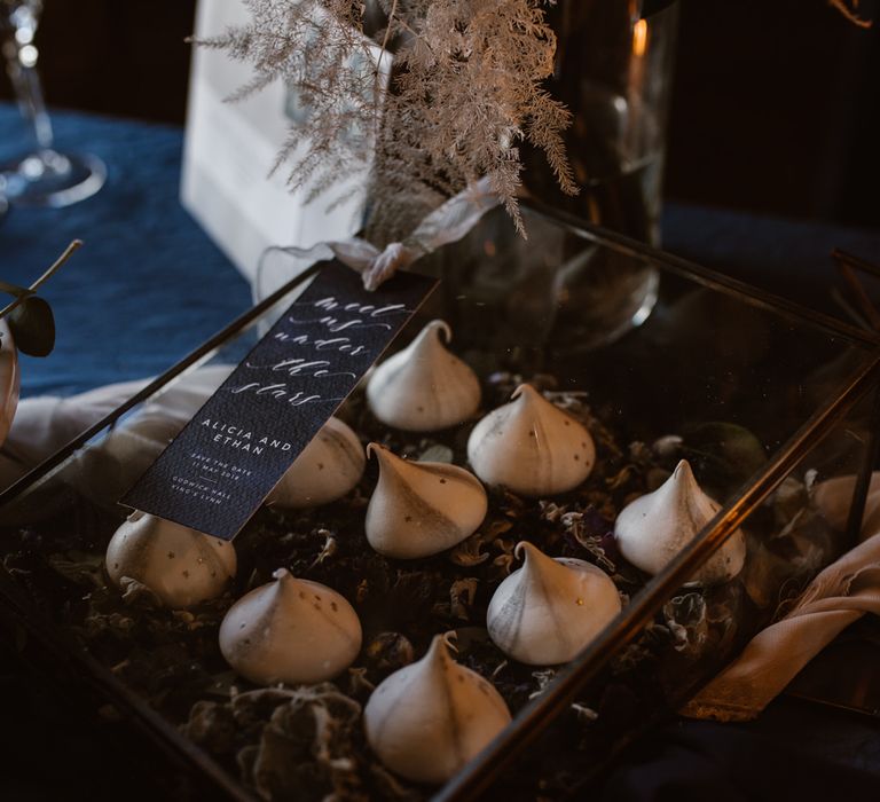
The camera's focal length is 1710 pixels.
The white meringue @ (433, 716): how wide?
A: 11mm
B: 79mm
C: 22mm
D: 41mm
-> D
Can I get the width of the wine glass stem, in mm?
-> 13mm
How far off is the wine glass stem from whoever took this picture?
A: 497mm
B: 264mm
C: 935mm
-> C
